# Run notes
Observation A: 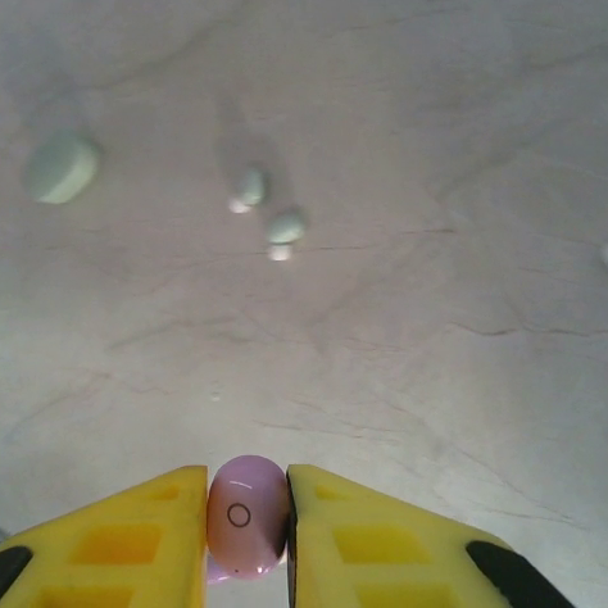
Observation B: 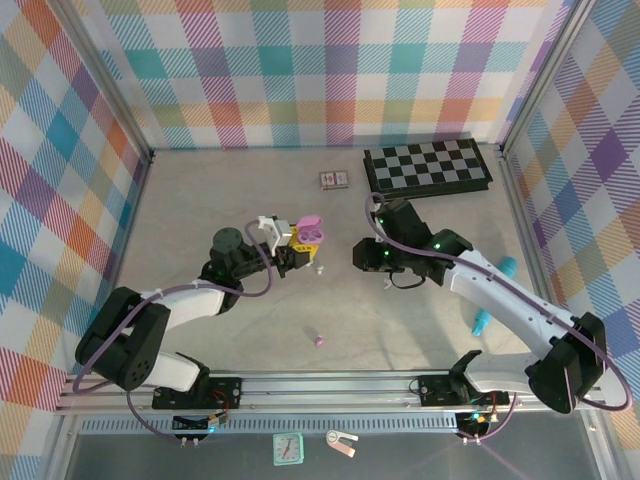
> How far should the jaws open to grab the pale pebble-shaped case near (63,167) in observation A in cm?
Around 5.9 centimetres, I'd say.
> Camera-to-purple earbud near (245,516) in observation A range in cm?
8.4 centimetres or so.
